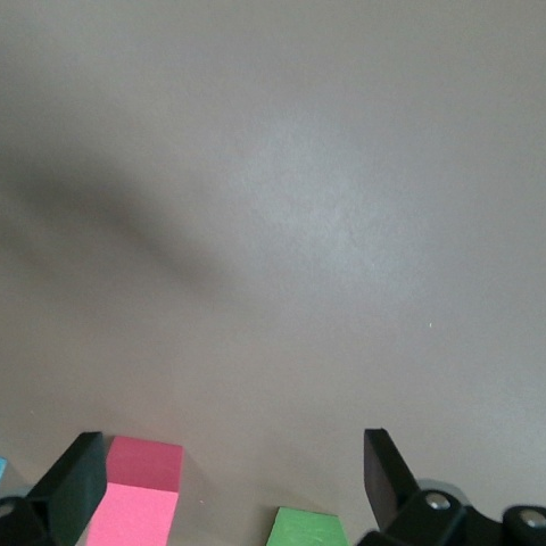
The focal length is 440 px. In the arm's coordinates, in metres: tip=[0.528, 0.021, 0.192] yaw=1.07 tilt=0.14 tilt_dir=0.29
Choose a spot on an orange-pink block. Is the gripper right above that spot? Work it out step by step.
Orange-pink block: at (133, 514)
Where the gripper would land: (224, 298)
Gap right in the image ≈ -0.073 m
Gap up in the image ≈ -0.148 m
Image right, in the arm's axes = (cos(yaw), sin(yaw)) = (cos(1.07), sin(1.07)) = (0.480, 0.877)
Image up, in the arm's axes = (-sin(yaw), cos(yaw)) = (-0.877, 0.480)
Move = gap right * image right + gap up * image up = -0.073 * (0.480, 0.877) + (-0.148) * (-0.877, 0.480) = (0.095, -0.135) m
Goal = tip + move = (0.528, 0.021) + (0.095, -0.135) = (0.623, -0.114) m
Distance to move = sqrt(0.095^2 + (-0.135)^2) = 0.165 m
Lined up (within 0.02 m)? 0.165 >= 0.02, so no
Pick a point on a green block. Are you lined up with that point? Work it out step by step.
Green block: at (298, 528)
Where the gripper would land: (224, 298)
Gap right in the image ≈ 0.059 m
Gap up in the image ≈ -0.207 m
Image right, in the arm's axes = (cos(yaw), sin(yaw)) = (cos(1.07), sin(1.07)) = (0.480, 0.877)
Image up, in the arm's axes = (-sin(yaw), cos(yaw)) = (-0.877, 0.480)
Move = gap right * image right + gap up * image up = 0.059 * (0.480, 0.877) + (-0.207) * (-0.877, 0.480) = (0.210, -0.048) m
Goal = tip + move = (0.528, 0.021) + (0.210, -0.048) = (0.738, -0.027) m
Distance to move = sqrt(0.210^2 + (-0.048)^2) = 0.215 m
Lined up (within 0.02 m)? 0.215 >= 0.02, so no
